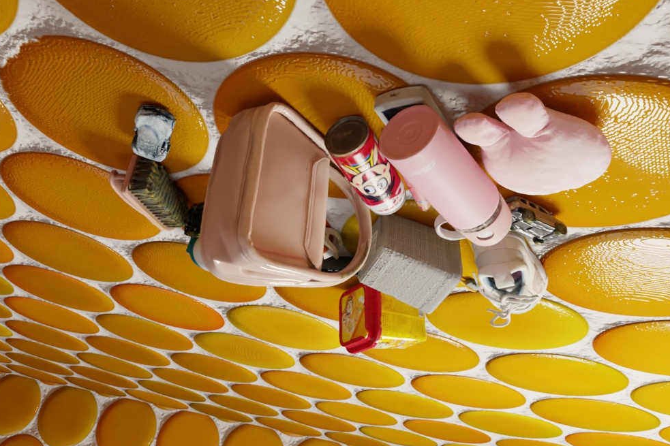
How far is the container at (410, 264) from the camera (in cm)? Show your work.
Opposite edges: (372, 236), (461, 278)
Real size across the view ≈ 13.5 cm
Size in pixels = √((461 − 372)² + (278 − 236)²) = 98 px
Focal length ≈ 630 px
Depth = focal length × real size / size in pixels = 630 × 13.5 / 98 = 86.8 cm
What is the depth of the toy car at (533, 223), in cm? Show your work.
Opposite edges: (505, 201), (567, 233)
Real size across the view ≈ 8.4 cm
Size in pixels = √((567 − 505)² + (233 − 201)²) = 70 px
Depth = focal length × real size / size in pixels = 630 × 8.4 / 70 = 75.6 cm
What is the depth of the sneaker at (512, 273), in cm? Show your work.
Opposite edges: (473, 243), (514, 313)
Real size across the view ≈ 11.1 cm
Size in pixels = √((514 − 473)² + (313 − 243)²) = 81 px
Depth = focal length × real size / size in pixels = 630 × 11.1 / 81 = 86.3 cm
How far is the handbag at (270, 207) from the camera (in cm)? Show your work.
Opposite edges: (279, 103), (279, 287)
Real size across the view ≈ 21.5 cm
Size in pixels = 287 − 103 = 184 px
Depth = focal length × real size / size in pixels = 630 × 21.5 / 184 = 73.6 cm
